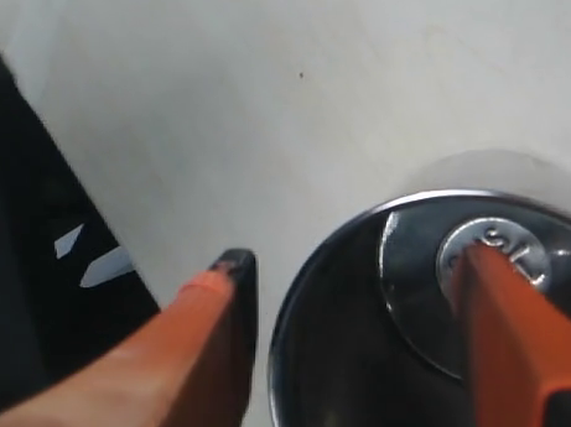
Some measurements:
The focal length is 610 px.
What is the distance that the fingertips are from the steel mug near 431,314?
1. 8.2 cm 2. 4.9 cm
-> 1. 8.2 cm
